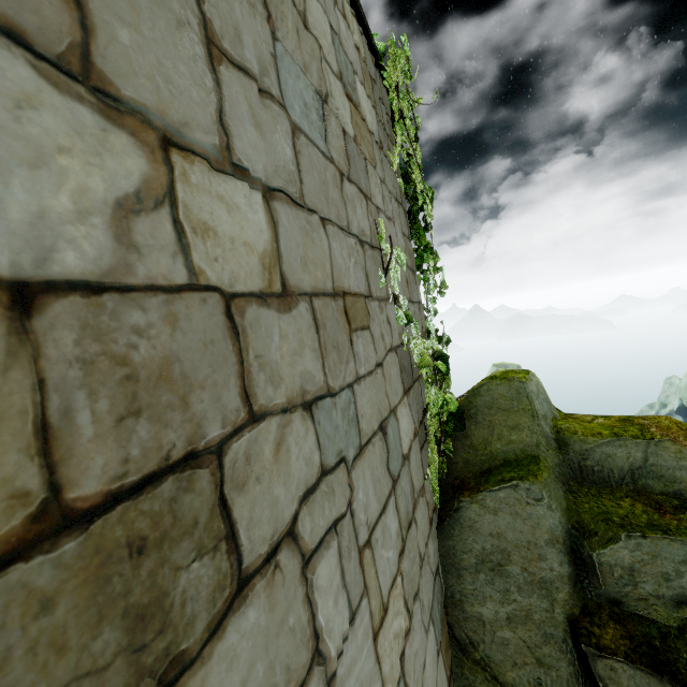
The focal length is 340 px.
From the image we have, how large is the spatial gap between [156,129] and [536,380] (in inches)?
132

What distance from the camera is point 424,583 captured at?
229cm

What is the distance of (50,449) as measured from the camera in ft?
1.63

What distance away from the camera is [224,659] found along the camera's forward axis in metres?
0.71

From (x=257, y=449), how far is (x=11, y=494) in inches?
20.1

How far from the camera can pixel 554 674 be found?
2.41 meters

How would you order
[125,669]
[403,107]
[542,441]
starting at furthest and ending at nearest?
1. [403,107]
2. [542,441]
3. [125,669]

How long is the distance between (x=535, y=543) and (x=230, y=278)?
287 centimetres

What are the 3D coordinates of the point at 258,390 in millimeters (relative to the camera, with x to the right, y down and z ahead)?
(-235, 129, 946)

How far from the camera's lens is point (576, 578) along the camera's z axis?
248 cm

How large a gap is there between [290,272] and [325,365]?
1.27 feet

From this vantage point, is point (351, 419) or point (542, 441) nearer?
point (351, 419)

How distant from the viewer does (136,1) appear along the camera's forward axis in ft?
2.44

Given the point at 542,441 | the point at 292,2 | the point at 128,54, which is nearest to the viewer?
the point at 128,54

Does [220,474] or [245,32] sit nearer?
[220,474]

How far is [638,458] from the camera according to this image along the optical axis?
8.66 feet

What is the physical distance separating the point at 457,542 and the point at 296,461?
7.83ft

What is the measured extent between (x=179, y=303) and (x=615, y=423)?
142 inches

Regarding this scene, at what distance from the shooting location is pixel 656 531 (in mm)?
2250

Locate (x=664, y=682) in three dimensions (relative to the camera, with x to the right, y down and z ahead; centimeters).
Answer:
(184, 194, 197)

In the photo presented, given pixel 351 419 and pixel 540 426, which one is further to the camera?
pixel 540 426

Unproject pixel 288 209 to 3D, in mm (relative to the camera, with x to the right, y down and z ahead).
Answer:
(-200, -484, 1244)

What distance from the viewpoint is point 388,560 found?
5.52 feet
